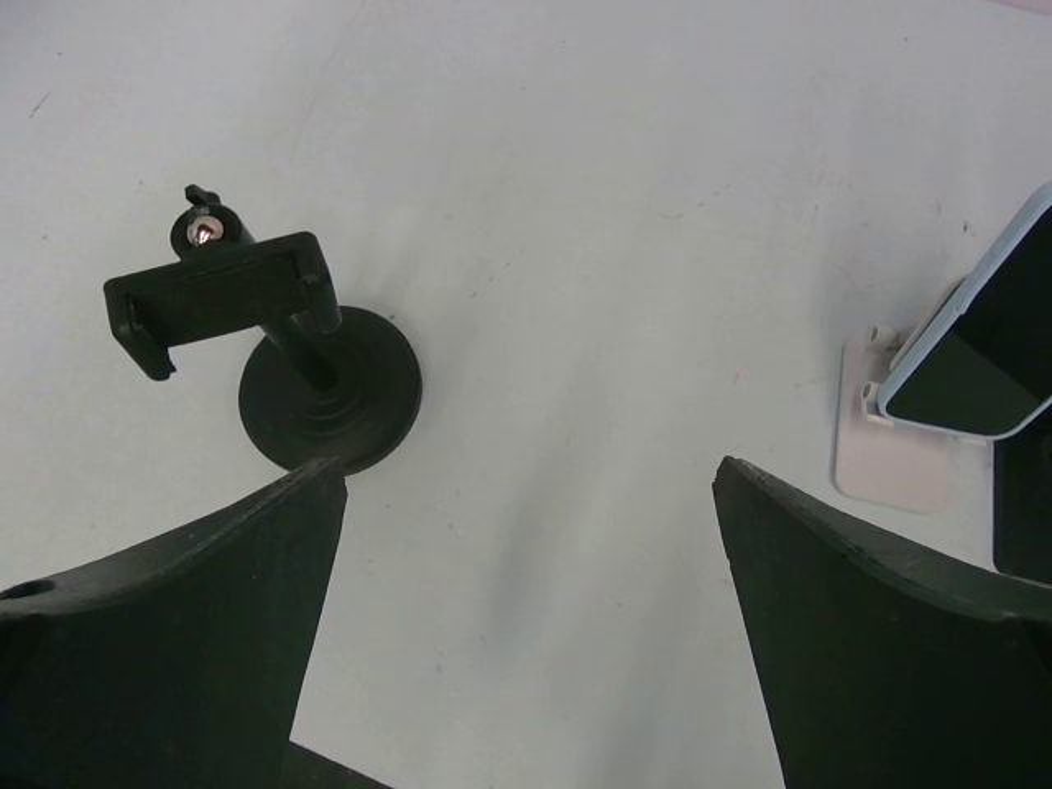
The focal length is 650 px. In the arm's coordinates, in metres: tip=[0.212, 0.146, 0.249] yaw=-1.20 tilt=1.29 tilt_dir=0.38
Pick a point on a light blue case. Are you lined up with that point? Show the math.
Light blue case: pixel (980, 272)
Where the gripper would land if it went straight down: (541, 590)
Offset right in the image: about 0.198 m
Offset up in the image: about 0.120 m
Image right, in the arm's axes = (cos(yaw), sin(yaw)) = (cos(-1.20), sin(-1.20)) = (0.362, -0.932)
Image up, in the arm's axes = (-sin(yaw), cos(yaw)) = (0.932, 0.362)
Move = offset right * image right + offset up * image up = 0.198 * (0.362, -0.932) + 0.120 * (0.932, 0.362) = (0.184, -0.141) m
New position = tip + move = (0.212, 0.146) + (0.184, -0.141) = (0.396, 0.005) m
Distance to move = sqrt(0.184^2 + (-0.141)^2) = 0.232 m
Lined up (within 0.02 m)? 0.232 >= 0.02, so no
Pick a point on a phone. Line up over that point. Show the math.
Phone: pixel (973, 377)
Where the gripper would land if it went straight down: (541, 590)
Offset right in the image: about 0.221 m
Offset up in the image: about 0.094 m
Image right, in the arm's axes = (cos(yaw), sin(yaw)) = (cos(-1.20), sin(-1.20)) = (0.362, -0.932)
Image up, in the arm's axes = (-sin(yaw), cos(yaw)) = (0.932, 0.362)
Move = offset right * image right + offset up * image up = 0.221 * (0.362, -0.932) + 0.094 * (0.932, 0.362) = (0.168, -0.172) m
New position = tip + move = (0.212, 0.146) + (0.168, -0.172) = (0.380, -0.026) m
Distance to move = sqrt(0.168^2 + (-0.172)^2) = 0.240 m
Lined up before moving (within 0.02 m)? 0.240 >= 0.02, so no
